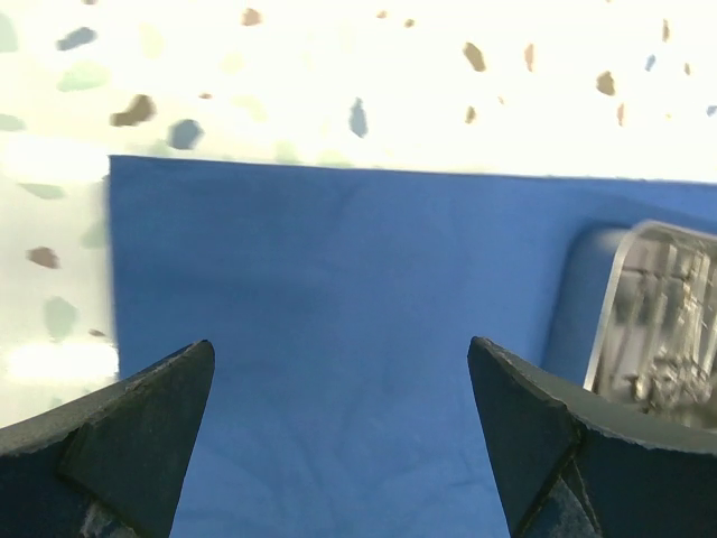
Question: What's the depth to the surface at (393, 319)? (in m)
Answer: The depth of the surface at (393, 319) is 0.262 m.

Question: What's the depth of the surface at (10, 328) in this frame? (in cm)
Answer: In this image, the depth of the surface at (10, 328) is roughly 18.8 cm.

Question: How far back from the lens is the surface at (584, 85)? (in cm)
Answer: The surface at (584, 85) is at a depth of 29.6 cm.

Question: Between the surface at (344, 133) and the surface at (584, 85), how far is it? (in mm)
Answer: As the crow flies, the surface at (584, 85) to the surface at (344, 133) is 181 mm.

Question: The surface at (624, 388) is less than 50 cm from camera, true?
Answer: yes

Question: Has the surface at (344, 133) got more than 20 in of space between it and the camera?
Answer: no

